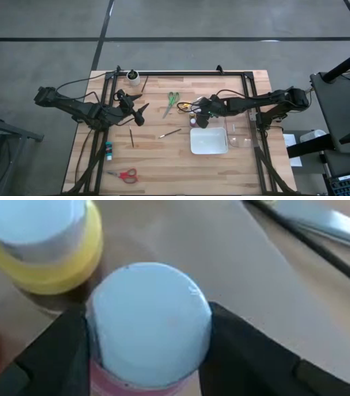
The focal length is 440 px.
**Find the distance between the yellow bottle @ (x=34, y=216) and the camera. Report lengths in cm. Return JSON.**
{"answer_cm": 10.0}

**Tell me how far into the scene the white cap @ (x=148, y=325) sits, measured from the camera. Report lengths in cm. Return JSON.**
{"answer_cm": 9.4}

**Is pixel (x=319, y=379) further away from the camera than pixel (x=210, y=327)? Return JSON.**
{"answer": false}

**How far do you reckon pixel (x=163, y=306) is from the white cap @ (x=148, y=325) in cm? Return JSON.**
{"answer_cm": 0.5}

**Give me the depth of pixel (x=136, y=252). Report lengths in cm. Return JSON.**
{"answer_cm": 20.2}

